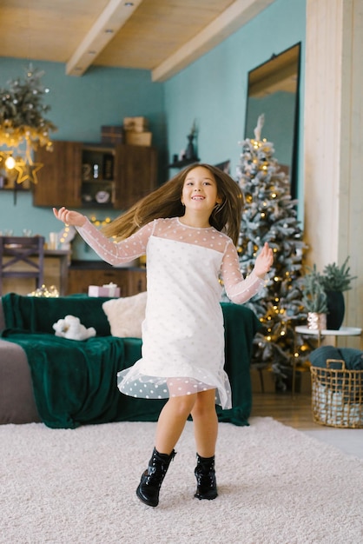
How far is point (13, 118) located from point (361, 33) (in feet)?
10.4

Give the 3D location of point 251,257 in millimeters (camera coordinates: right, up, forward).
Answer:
(503, 103, 5488)

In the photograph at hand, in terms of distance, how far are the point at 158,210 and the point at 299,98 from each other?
344cm

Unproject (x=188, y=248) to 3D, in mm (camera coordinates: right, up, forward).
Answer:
(25, 79, 2623)

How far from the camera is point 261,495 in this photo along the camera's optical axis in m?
2.73

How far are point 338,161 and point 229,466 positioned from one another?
105 inches

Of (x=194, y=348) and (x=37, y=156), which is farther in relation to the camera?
(x=37, y=156)

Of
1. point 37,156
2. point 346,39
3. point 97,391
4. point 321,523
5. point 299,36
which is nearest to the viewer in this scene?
point 321,523

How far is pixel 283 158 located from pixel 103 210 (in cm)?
369

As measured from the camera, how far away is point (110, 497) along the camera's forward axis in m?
2.65

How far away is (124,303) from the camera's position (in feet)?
15.6

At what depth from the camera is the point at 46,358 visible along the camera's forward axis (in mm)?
4027

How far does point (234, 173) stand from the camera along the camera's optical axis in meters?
7.30

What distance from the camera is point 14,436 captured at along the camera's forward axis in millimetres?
3656

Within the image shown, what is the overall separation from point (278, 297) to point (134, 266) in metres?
3.86

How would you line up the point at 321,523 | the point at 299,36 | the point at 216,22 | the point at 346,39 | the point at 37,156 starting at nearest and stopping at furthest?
1. the point at 321,523
2. the point at 346,39
3. the point at 299,36
4. the point at 216,22
5. the point at 37,156

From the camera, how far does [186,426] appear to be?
4.05 metres

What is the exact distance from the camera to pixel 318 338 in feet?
16.7

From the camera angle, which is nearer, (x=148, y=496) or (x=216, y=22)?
(x=148, y=496)

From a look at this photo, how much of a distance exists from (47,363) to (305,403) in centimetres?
185

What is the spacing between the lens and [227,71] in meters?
7.58

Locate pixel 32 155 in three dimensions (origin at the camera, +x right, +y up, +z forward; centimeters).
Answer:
(-174, 136, 893)

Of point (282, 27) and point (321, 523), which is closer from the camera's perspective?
point (321, 523)
